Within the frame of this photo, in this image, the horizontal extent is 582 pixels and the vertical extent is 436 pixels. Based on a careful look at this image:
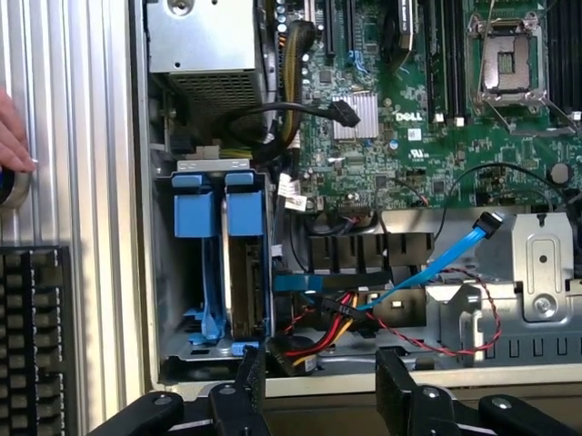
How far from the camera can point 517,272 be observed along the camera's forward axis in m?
0.279

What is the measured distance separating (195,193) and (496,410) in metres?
0.188

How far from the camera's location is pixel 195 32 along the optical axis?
8.25 inches

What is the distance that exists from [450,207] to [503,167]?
2.42 inches

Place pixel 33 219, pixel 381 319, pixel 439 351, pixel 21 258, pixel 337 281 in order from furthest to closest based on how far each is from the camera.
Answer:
pixel 33 219
pixel 21 258
pixel 381 319
pixel 439 351
pixel 337 281

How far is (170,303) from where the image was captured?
24.5 cm

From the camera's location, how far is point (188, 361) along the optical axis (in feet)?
0.731

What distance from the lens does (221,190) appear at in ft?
0.765

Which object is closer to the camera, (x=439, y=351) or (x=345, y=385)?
(x=345, y=385)

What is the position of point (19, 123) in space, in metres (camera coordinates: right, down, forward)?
(-0.280, -0.102, 0.365)

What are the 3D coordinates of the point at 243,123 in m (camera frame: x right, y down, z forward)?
(-0.040, -0.085, 0.308)

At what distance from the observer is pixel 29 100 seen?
1.233 feet

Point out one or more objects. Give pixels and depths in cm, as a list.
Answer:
- disk [244, 282]: 22.6 cm
- green board [408, 153]: 36.0 cm

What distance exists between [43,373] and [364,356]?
31.5 cm

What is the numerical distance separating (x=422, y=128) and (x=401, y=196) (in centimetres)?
7.2

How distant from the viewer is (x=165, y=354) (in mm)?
219

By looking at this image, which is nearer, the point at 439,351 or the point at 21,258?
the point at 439,351

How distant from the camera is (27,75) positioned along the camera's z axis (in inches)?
14.78
